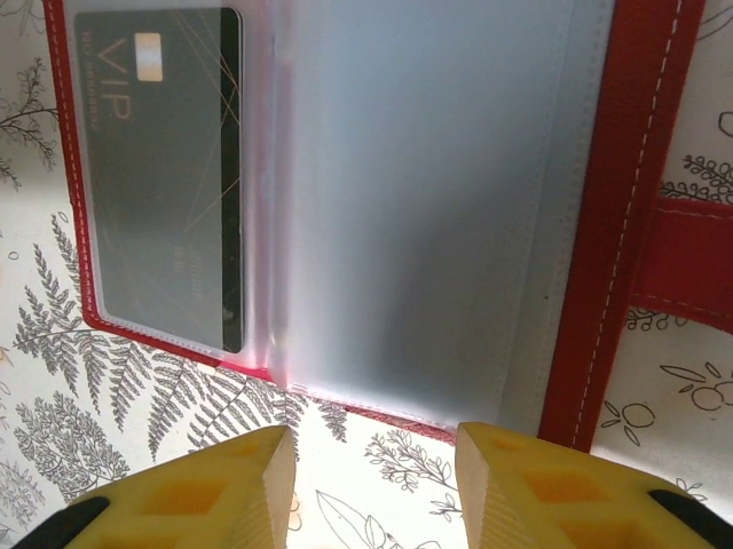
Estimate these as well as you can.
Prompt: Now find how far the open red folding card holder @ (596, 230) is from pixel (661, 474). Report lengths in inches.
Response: They're about 2.1 in apart.

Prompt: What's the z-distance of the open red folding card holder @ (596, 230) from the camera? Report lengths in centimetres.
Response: Close to 8.5 cm.

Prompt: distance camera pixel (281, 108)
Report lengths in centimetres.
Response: 10.1 cm from the camera.

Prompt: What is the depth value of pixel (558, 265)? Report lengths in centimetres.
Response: The camera is 8.9 cm from pixel (558, 265).

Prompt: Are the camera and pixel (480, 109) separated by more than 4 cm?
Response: yes

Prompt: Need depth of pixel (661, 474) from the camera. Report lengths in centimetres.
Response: About 9.3 cm.

